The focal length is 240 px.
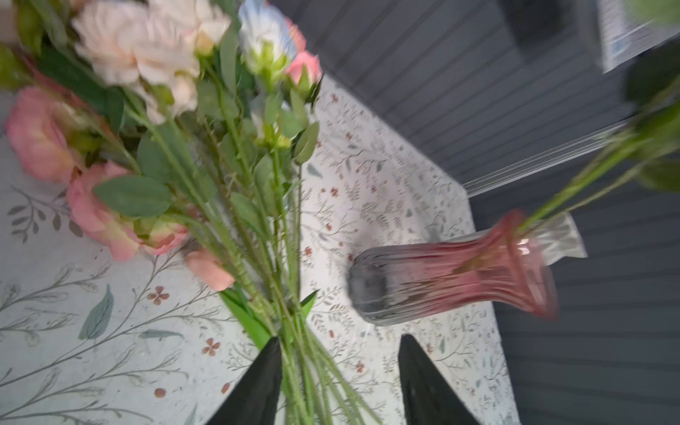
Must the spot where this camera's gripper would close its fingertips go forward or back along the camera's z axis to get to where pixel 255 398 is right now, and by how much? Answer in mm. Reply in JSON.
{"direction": "back", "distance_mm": 28}

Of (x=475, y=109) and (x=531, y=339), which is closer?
(x=475, y=109)

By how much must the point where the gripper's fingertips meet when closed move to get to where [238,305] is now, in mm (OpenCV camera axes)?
(-97, 31, 133)

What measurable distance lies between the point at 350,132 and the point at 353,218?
0.554 feet

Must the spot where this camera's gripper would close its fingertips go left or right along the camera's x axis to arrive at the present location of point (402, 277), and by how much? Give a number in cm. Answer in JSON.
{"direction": "right", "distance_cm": 7.5}

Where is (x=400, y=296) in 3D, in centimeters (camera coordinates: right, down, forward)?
(7.2, 9.4, 28.6)

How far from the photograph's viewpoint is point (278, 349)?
0.283 ft

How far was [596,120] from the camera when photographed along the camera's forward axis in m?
0.618

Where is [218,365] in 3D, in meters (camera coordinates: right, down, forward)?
(-0.110, 0.128, 0.215)

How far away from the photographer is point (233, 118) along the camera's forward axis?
23.3 centimetres

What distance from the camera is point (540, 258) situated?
10.05 inches

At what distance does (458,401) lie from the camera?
0.206 feet

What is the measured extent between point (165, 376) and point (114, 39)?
8.93 inches

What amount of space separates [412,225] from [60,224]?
501mm

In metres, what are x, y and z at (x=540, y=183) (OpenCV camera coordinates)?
(0.619, -0.084, 0.737)

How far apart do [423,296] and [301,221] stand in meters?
0.175

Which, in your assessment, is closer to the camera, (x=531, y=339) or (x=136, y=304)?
(x=136, y=304)

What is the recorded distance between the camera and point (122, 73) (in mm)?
154

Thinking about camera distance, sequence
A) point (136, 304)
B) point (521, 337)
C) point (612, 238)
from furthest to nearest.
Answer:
point (521, 337) > point (612, 238) > point (136, 304)

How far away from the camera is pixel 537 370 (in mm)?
628

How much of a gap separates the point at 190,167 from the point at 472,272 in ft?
0.883

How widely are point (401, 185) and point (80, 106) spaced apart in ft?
1.624

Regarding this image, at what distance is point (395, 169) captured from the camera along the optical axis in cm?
54.4

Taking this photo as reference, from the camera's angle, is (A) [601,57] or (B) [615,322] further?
(B) [615,322]

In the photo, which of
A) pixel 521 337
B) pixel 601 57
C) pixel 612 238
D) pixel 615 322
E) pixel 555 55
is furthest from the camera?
pixel 521 337

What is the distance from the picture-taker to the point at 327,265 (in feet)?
1.089

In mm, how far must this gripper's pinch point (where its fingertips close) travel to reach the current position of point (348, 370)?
252
